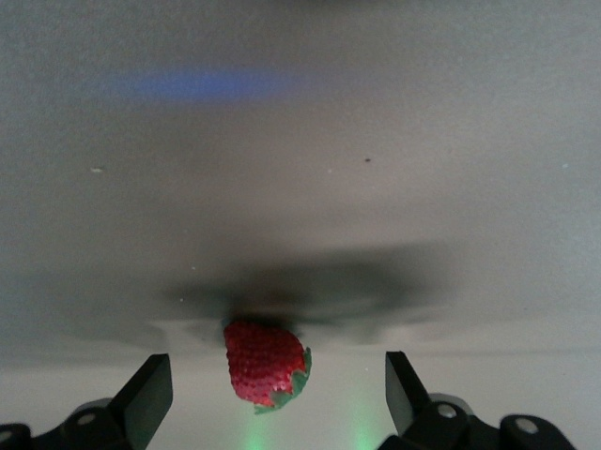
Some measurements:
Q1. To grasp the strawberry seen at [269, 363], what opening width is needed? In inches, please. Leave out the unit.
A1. 1.3

